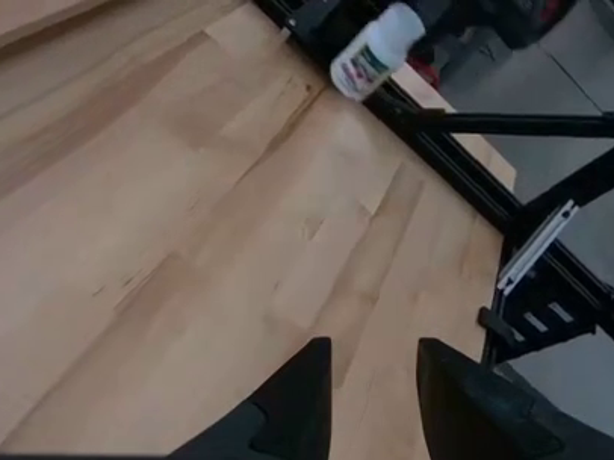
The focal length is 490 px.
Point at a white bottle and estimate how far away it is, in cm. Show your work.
Location: (372, 55)
Edges: (359, 33), (395, 70)
Size in pixels = √((395 − 359)² + (70 − 33)²) = 52 px
Physical size ≈ 4.9 cm
Distance from the camera = focal length × physical size / size in pixels = 490 × 4.9 / 52 = 46.2 cm
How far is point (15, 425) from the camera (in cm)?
29.1
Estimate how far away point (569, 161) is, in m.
3.286
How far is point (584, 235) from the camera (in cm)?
293.9
